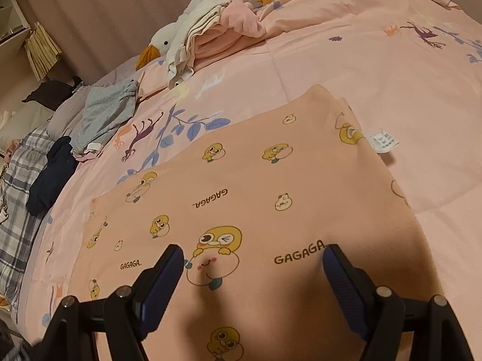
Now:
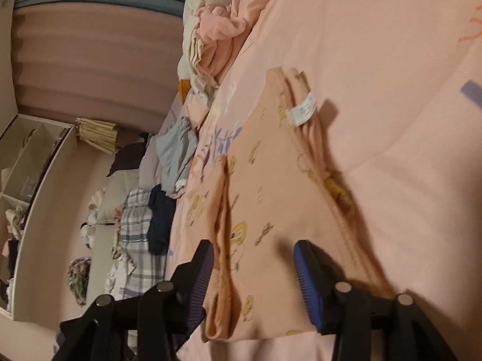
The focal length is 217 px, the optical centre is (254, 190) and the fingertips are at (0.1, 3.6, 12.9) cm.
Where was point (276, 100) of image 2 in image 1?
[332, 116]
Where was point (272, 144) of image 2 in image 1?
[318, 154]
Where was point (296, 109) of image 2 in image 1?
[370, 137]
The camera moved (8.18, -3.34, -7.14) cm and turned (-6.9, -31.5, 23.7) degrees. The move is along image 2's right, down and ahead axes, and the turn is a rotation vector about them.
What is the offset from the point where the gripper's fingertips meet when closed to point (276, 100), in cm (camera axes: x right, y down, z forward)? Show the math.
In image 1: (332, 116)
Lens distortion: significant, but it mostly cancels in the depth
Corrected for the turn = (332, 116) rotated by (6.9, 31.5, -23.7) degrees = (459, -27)
Disparity in x = 459 - 276 = 183 px
Pixels from centre = 459 - 254 = 205 px
Depth = (focal length * move right - pixels from centre * move ahead) / disparity = (217 * 8.18 - 205 * (-7.14)) / 183 = (1775.06 - (-1463.7)) / 183 = 3238.76 / 183 = 17.7 cm
Right of the camera ≈ 1.9 cm
Down from the camera ≈ -7.9 cm
From the fingertips = (right, down, depth) - fingertips = (1.9, -7.9, 17.7) - (0.1, 3.6, 12.9) = (1.8, -11.5, 4.8) cm
Between the fingers? no
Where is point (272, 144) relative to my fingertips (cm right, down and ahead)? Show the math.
In image 1: (318, 154)
Lens distortion: small
Corrected for the turn = (318, 154) rotated by (6.9, 31.5, -23.7) degrees = (455, 41)
Disparity in x = 455 - 272 = 183 px
Pixels from centre = 455 - 254 = 201 px
Depth = (focal length * move right - pixels from centre * move ahead) / disparity = (217 * 8.18 - 201 * (-7.14)) / 183 = (1775.06 - (-1435.14)) / 183 = 3210.2 / 183 = 17.5 cm
Right of the camera ≈ 1.5 cm
Down from the camera ≈ -3.9 cm
From the fingertips = (right, down, depth) - fingertips = (1.5, -3.9, 17.5) - (0.1, 3.6, 12.9) = (1.4, -7.5, 4.6) cm
Between the fingers? no
